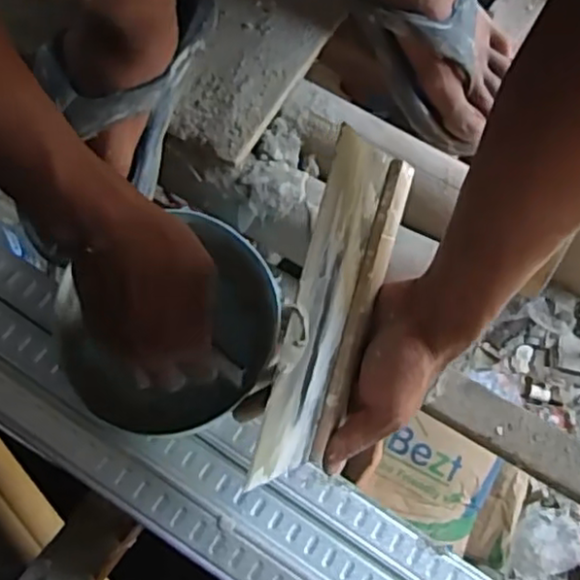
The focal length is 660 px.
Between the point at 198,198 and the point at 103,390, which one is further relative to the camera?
the point at 198,198

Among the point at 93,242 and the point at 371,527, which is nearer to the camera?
the point at 93,242

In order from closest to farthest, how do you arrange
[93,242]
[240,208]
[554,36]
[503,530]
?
[554,36]
[93,242]
[240,208]
[503,530]

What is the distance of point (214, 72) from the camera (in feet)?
1.83

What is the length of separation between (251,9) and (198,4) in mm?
62

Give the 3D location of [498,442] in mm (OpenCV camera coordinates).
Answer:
(163, 119, 518)

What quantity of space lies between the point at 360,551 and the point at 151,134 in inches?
14.00

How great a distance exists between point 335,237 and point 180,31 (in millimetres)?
264

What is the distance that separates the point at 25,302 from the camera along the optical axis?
0.52 meters

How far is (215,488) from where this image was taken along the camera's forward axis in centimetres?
49.8

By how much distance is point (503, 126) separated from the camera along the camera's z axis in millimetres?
333

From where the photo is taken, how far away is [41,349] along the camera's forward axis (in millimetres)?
515

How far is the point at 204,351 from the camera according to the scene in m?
0.41

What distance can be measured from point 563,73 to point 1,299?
0.43m

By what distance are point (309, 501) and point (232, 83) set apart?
344 mm

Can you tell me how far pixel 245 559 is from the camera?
454mm

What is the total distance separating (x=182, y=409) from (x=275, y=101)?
262mm

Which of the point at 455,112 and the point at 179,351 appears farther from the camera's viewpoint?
the point at 455,112

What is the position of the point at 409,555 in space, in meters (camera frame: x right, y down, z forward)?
(0.089, 0.197, 0.496)

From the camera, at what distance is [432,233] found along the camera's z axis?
53.8 cm

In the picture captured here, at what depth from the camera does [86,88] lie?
0.48 m

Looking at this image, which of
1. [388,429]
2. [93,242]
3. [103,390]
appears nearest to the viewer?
[93,242]

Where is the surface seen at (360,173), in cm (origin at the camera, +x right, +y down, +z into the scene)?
(4.0, -6.6, 36.9)
